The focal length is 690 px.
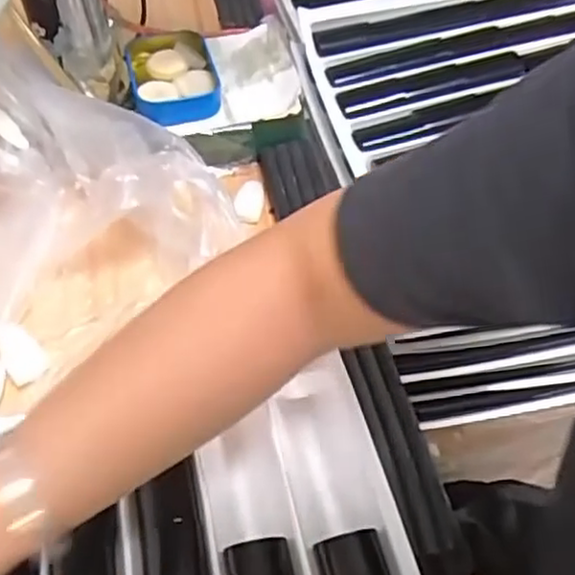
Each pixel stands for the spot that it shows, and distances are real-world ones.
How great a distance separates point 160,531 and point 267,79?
369mm

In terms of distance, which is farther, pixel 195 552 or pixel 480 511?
pixel 480 511

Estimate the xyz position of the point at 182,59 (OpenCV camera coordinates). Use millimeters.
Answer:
(-89, -193, 567)

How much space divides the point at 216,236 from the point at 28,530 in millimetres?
222

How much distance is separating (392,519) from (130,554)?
0.137 meters

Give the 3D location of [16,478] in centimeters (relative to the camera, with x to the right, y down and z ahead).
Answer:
(-10.7, 7.5, 26.5)

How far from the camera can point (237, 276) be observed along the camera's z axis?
314mm

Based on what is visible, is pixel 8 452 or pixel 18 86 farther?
pixel 18 86

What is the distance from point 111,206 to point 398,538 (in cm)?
26.4

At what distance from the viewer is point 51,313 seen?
0.469m

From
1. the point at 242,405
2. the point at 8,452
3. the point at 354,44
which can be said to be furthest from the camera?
the point at 354,44

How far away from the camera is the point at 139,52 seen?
0.573m

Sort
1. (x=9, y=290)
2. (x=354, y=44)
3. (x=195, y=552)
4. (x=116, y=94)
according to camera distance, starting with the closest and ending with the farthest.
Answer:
(x=195, y=552), (x=9, y=290), (x=116, y=94), (x=354, y=44)

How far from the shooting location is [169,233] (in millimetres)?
492

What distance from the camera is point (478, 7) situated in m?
0.718

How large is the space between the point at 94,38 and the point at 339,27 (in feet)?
0.898

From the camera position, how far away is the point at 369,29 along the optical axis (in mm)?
689

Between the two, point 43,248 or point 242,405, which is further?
point 43,248

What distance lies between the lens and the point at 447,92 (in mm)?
649

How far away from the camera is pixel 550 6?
0.725 m

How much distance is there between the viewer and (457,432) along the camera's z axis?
0.721 metres

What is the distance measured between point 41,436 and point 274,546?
0.495 feet

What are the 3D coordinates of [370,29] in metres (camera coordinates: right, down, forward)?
(0.082, -0.261, 0.689)
